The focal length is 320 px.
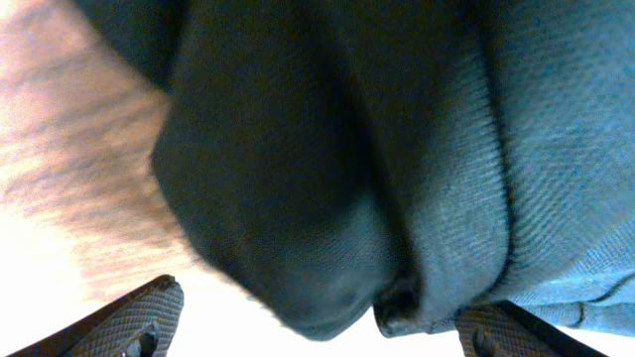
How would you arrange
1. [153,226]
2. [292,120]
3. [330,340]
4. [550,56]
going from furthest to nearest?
[330,340]
[153,226]
[292,120]
[550,56]

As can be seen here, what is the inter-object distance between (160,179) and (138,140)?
0.013m

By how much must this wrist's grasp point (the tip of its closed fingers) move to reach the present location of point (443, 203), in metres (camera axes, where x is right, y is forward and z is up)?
(0.025, -0.033, 0.029)

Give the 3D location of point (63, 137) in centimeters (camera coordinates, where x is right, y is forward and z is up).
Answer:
(-7.2, 8.9, 1.2)

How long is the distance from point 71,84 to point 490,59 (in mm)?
99

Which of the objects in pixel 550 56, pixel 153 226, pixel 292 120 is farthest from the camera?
pixel 153 226

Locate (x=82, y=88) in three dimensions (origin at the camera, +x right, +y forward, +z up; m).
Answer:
(-0.063, 0.085, 0.024)

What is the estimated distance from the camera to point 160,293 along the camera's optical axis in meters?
0.084

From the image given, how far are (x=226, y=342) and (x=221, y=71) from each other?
10.7 cm

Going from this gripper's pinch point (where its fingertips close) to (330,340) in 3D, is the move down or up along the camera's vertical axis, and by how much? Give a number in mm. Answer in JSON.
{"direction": "down", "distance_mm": 33}

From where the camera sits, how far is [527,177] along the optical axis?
5.7 cm

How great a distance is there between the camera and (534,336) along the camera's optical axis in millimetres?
63

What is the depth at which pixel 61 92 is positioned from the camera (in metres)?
0.084

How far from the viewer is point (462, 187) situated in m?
0.061

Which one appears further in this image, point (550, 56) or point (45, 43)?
point (45, 43)

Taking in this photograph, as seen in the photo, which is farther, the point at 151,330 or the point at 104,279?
the point at 104,279

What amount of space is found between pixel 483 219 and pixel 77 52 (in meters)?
0.103

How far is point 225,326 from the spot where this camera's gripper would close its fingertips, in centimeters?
5.2

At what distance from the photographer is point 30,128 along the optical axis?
8.8 cm

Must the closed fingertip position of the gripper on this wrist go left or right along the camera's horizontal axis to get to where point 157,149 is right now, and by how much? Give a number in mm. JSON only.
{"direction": "left", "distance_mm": 45}

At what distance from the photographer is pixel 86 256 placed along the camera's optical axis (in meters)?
0.106

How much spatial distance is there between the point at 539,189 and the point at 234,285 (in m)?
0.099

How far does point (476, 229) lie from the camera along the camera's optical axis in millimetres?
63

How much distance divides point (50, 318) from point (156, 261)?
1.89 inches

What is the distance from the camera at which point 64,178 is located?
9.4 centimetres

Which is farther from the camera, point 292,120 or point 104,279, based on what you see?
point 104,279

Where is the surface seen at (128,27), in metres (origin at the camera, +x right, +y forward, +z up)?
(-0.047, 0.079, 0.038)
